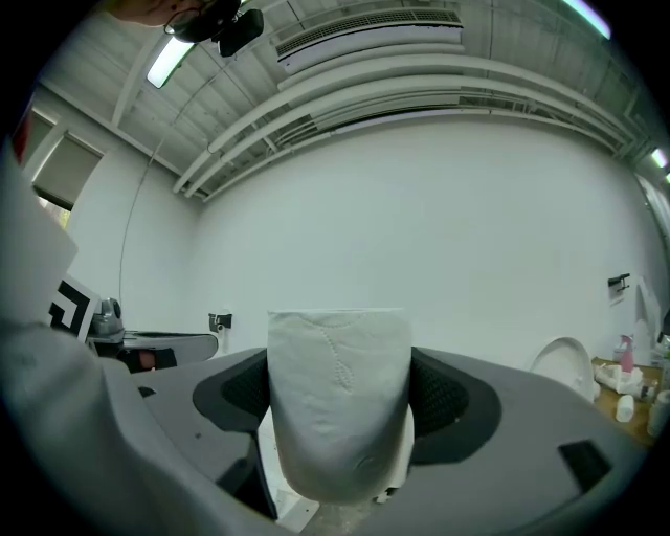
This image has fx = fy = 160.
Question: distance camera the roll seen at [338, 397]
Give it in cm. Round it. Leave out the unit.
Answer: 6

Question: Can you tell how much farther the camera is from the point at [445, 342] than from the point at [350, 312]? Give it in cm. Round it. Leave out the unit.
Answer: 50

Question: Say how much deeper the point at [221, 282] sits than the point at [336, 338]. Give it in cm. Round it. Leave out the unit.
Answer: 115

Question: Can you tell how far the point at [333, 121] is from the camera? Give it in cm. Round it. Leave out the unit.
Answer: 109

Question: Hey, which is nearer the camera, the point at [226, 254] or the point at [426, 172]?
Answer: point at [426, 172]

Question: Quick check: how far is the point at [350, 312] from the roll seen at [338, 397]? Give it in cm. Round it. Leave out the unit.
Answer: 4

